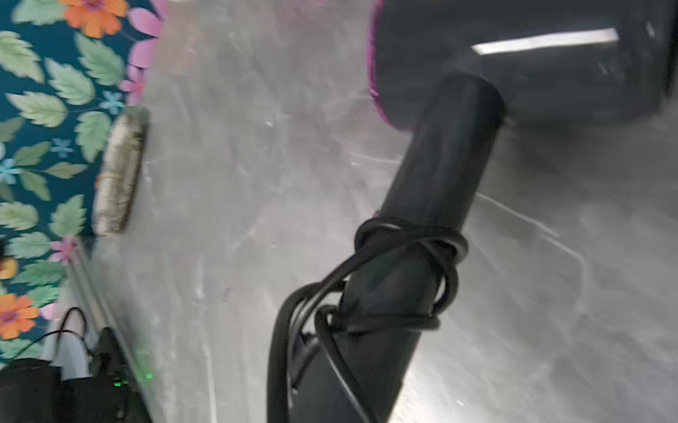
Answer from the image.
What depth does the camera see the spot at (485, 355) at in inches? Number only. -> 8.8
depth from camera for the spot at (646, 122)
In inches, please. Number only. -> 8.1
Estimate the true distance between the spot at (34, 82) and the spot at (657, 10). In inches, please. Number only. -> 25.5
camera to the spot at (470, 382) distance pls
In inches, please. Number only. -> 8.8
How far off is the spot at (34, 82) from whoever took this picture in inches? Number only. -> 19.9
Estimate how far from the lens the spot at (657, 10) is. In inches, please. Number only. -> 5.8
